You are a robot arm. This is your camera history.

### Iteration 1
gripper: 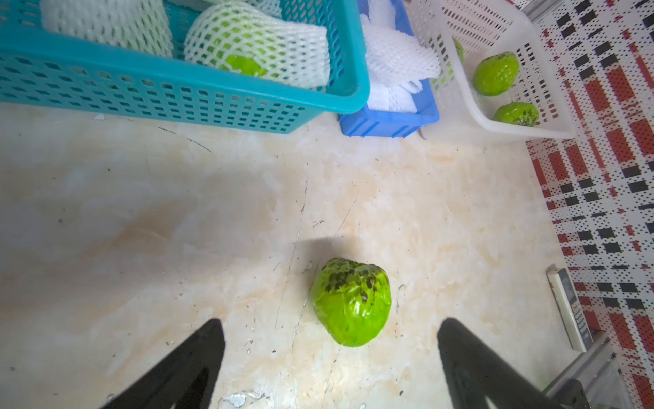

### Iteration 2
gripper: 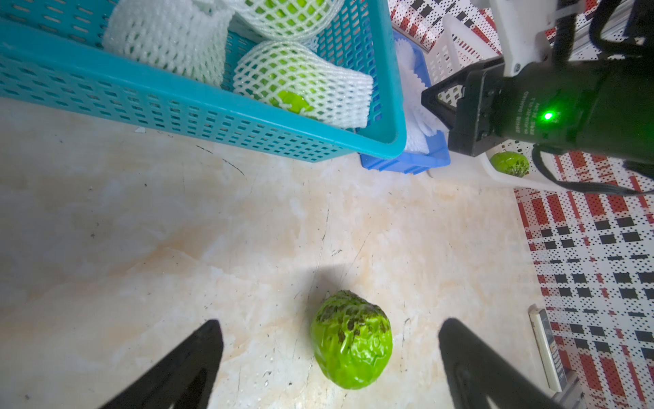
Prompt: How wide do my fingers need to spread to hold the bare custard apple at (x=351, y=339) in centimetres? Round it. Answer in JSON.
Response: {"estimate_cm": 7}

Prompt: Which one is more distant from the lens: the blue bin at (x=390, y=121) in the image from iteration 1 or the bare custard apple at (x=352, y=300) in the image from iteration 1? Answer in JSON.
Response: {"estimate": "blue bin"}

